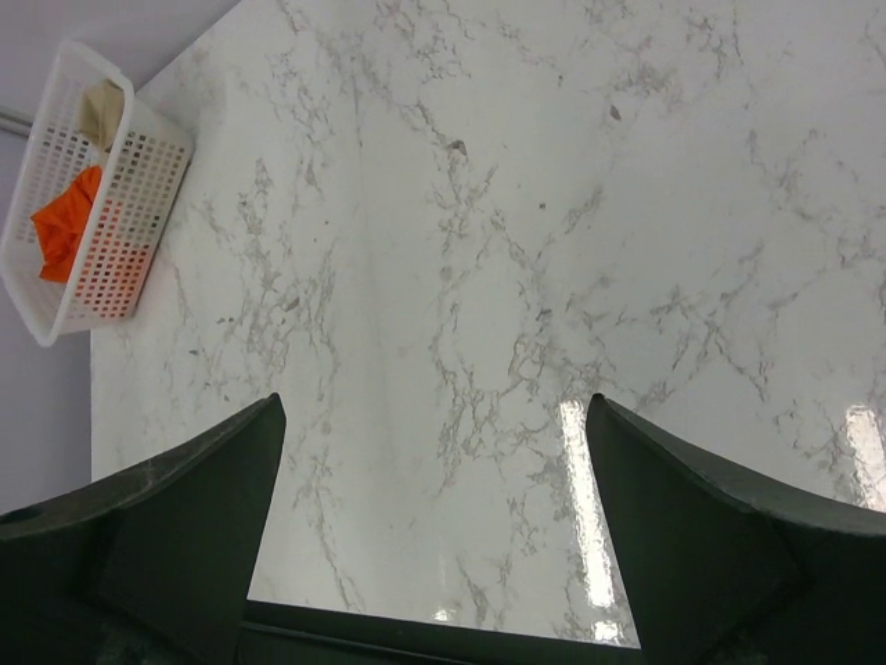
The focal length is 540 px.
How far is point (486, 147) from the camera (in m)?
0.442
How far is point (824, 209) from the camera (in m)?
0.307
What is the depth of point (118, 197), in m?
0.637
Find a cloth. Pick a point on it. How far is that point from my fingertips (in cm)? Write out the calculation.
Where the fingertips would meet: pixel (433, 409), depth ~ 14.9 cm
Cloth: pixel (103, 100), depth ~ 64.1 cm
Forward = object depth - fingertip depth = 64.1 - 14.9 = 49.2 cm
Right of the fingertips ~ -40.2 cm
Down from the fingertips ~ -30.0 cm
Distance = sqrt(forward**2 + right**2 + down**2) = sqrt(49.2**2 + (-40.2)**2 + (-30.0)**2) = 70.3 cm
